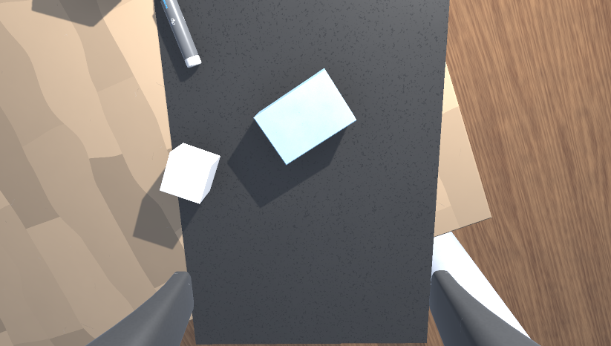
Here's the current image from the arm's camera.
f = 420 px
the block at (304, 116) camera depth (metres) = 0.412
lens-to-cube at (189, 172) distance (metres) = 0.429
depth of the marker at (180, 31) (metres) = 0.417
the spot at pixel (514, 210) distance from lens (metres) = 1.155
the spot at pixel (149, 36) range from camera (metres) = 0.434
the spot at pixel (401, 198) z-depth (metres) = 0.477
the spot at pixel (606, 69) camera distance (metres) = 1.043
